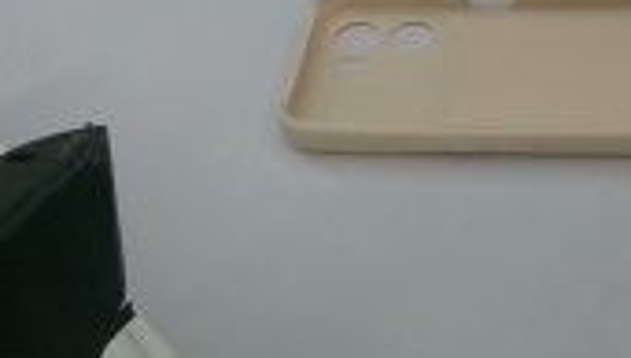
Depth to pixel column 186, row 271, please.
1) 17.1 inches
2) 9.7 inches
2) 9.7 inches
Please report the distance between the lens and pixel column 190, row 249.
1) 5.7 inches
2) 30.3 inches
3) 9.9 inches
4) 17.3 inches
3) 9.9 inches
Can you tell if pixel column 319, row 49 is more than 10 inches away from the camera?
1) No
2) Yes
2) Yes
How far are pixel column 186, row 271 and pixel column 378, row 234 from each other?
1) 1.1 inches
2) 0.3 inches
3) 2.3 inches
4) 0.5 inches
3) 2.3 inches
